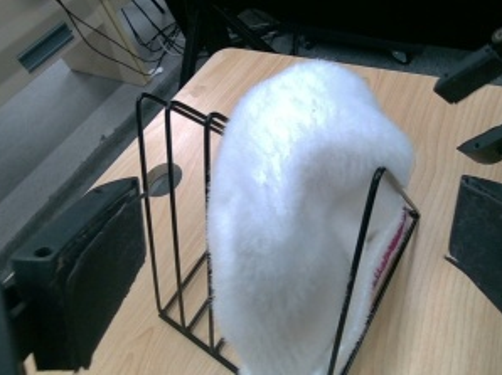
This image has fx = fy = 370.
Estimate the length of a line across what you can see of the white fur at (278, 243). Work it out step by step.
Actual size ≈ 13.9 cm
Opposite edges: (234, 349), (351, 73)
Size in pixels = √((351 − 234)² + (349 − 73)²) = 300 px
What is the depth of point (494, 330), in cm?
26.0
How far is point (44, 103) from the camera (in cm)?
171.5
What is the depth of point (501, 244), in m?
0.077
